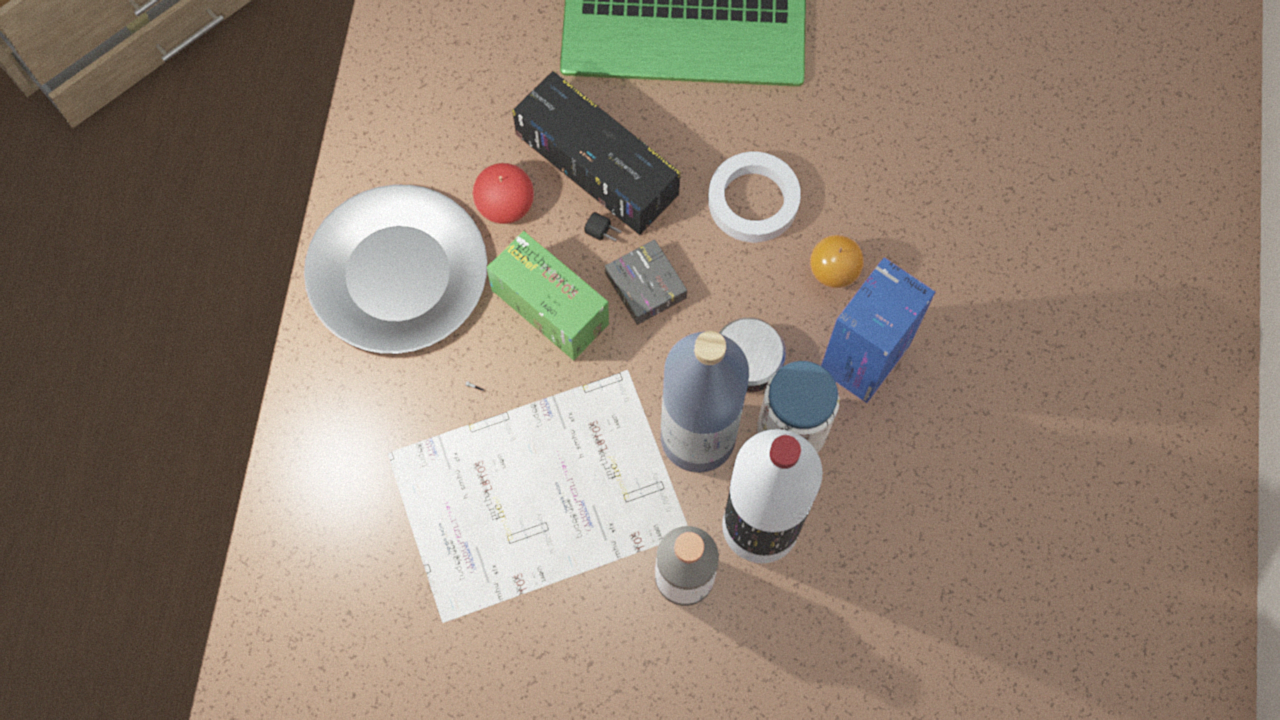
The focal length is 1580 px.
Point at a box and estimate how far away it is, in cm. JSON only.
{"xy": [596, 152], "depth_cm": 189.0}
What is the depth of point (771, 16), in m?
2.01
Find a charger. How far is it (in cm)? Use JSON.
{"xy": [599, 227], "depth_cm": 190.2}
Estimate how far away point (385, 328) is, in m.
1.88
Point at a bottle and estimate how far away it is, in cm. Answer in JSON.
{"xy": [686, 565], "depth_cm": 165.4}
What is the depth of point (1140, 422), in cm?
184.9
